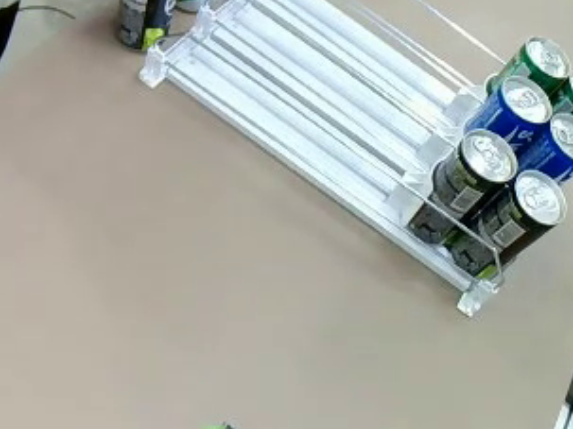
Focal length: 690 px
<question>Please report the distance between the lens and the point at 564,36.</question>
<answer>Roughly 886 millimeters</answer>
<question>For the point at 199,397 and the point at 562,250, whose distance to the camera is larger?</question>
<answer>The point at 562,250</answer>
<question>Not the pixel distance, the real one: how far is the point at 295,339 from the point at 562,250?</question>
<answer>Roughly 324 millimeters</answer>
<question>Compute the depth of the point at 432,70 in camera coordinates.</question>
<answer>Roughly 753 millimeters</answer>
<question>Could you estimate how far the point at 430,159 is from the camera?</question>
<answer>Roughly 673 millimeters</answer>
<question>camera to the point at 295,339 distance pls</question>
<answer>Roughly 543 millimeters</answer>
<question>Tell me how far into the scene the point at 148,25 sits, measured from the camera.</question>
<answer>Roughly 605 millimeters</answer>
